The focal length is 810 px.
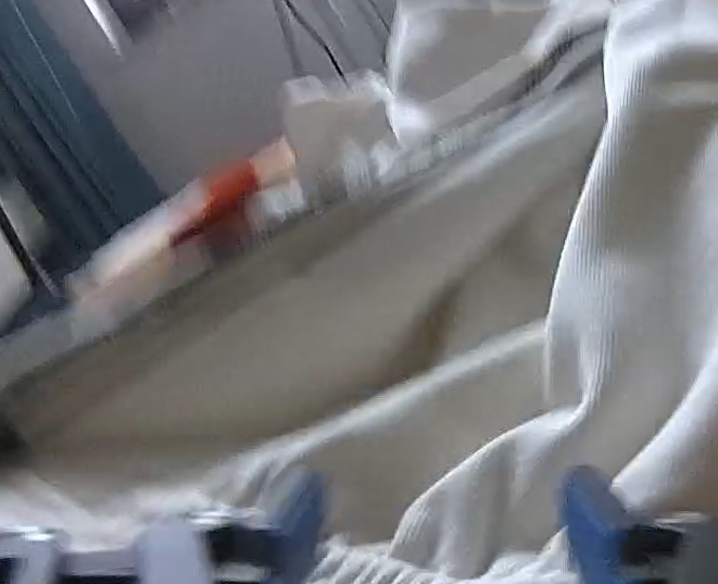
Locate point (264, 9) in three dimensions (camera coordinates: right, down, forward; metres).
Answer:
(-0.233, -0.666, 1.839)

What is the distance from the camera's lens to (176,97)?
1.993m

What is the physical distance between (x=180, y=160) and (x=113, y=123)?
214 millimetres

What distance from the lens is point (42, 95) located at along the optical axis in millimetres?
1965

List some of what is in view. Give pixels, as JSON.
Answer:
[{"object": "white ribbed-knit garment", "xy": [691, 272]}]

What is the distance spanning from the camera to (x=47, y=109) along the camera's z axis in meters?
1.978

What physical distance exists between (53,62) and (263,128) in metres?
0.592

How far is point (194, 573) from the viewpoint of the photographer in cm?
8.2

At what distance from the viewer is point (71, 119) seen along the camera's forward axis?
1986 mm

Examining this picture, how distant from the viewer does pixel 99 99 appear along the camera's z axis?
80.84 inches

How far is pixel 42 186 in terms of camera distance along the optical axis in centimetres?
206.0

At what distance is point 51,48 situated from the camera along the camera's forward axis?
195.5cm

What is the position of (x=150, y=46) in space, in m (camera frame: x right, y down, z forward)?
(-0.534, -0.613, 1.939)
